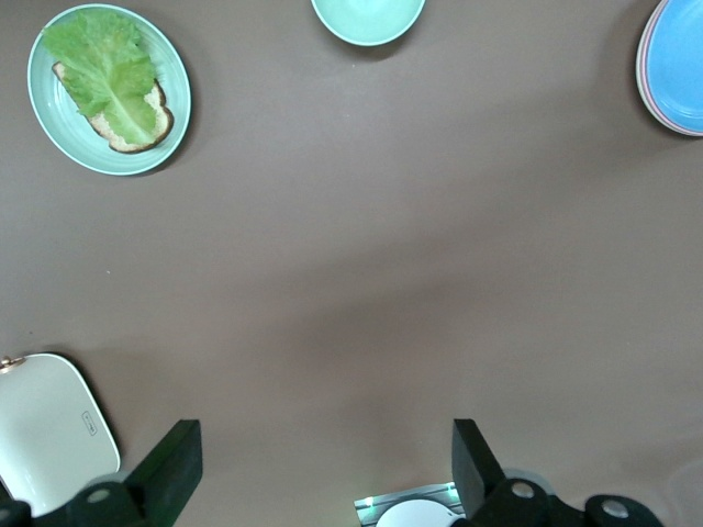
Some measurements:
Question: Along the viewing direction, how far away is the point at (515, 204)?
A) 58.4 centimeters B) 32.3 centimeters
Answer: A

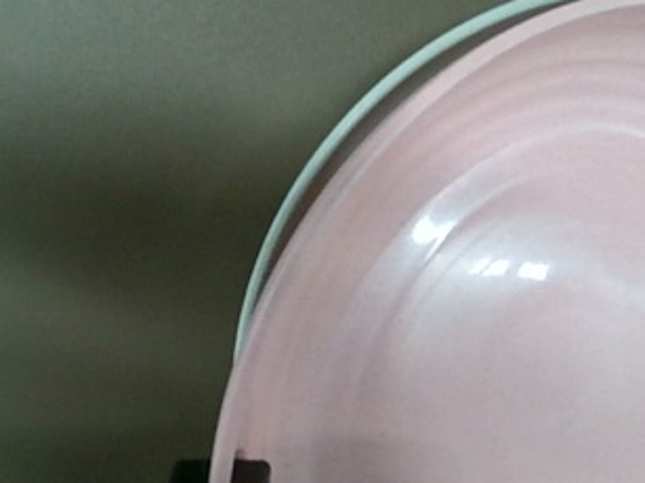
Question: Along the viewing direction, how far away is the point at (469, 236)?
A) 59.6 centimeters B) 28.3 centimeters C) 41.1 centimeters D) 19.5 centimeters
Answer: D

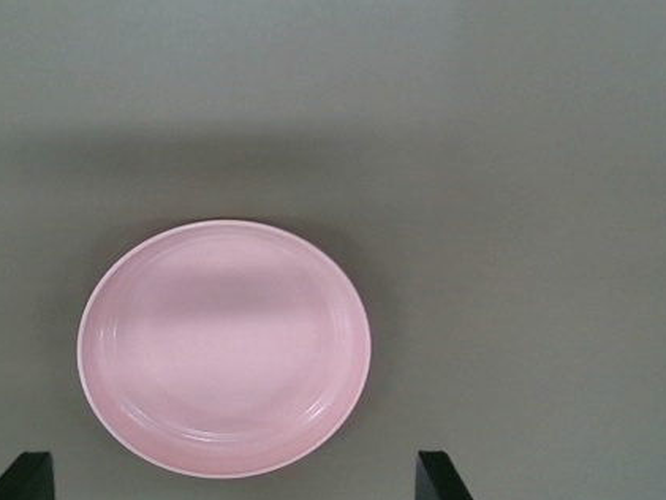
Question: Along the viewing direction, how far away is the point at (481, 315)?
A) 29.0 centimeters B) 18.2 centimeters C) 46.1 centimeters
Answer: C

